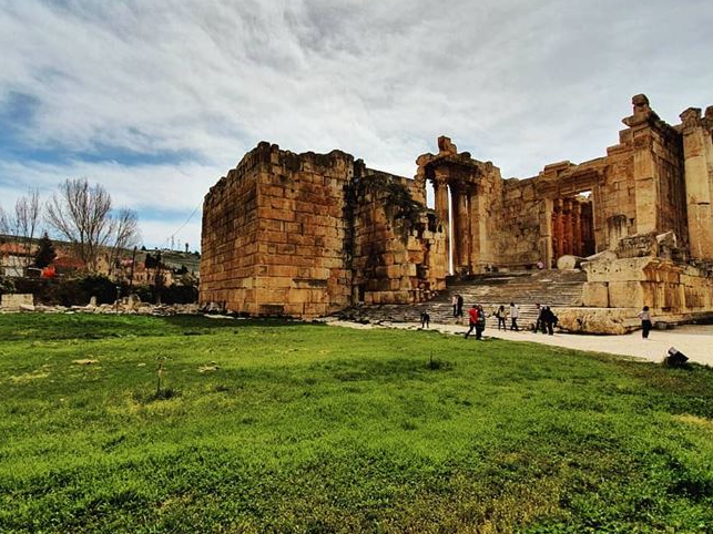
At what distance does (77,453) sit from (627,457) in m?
3.81

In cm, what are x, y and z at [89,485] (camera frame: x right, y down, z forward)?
(-155, 127, 243)

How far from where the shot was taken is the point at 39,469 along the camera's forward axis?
8.37ft

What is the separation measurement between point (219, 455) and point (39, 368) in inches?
159

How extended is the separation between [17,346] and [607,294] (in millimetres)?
14286

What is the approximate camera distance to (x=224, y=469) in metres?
2.71

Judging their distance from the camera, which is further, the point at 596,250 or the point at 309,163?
the point at 596,250

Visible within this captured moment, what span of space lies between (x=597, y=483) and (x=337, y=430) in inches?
70.0

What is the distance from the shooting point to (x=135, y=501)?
2.33m

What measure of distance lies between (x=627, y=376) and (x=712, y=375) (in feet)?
3.91

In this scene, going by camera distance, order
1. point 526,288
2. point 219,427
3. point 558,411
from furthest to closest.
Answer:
1. point 526,288
2. point 558,411
3. point 219,427

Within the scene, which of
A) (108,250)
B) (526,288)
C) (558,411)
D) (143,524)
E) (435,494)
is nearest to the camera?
(143,524)

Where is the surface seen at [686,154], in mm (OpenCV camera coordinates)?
(16610, -5679, 22887)

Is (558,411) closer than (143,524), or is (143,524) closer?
(143,524)

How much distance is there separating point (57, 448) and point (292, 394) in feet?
6.81

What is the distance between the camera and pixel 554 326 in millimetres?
11695

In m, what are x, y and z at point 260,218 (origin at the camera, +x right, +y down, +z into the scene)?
(-3.16, -1.57, 13.97)

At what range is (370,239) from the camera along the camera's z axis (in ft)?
50.4

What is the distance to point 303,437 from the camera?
3.29m

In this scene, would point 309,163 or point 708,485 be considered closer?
point 708,485

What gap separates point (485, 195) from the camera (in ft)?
92.6

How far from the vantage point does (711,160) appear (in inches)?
897

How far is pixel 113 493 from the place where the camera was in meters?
2.34
